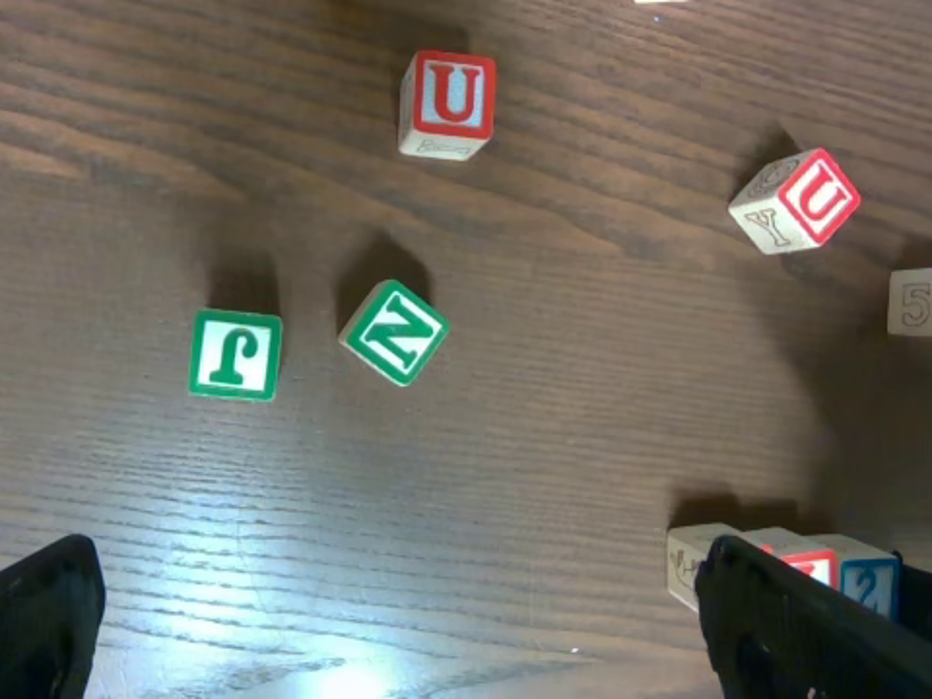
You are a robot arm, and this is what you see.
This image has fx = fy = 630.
Someone sees this photo reflected in a mirror. Which half, right or left, should they look at to find the block located at [798, 200]?
left
If the robot grabbed at the view's centre and missed the blue-printed cube located at [866, 564], on which side of the blue-printed cube located at [866, 564] did that attempt land, right or left?
left
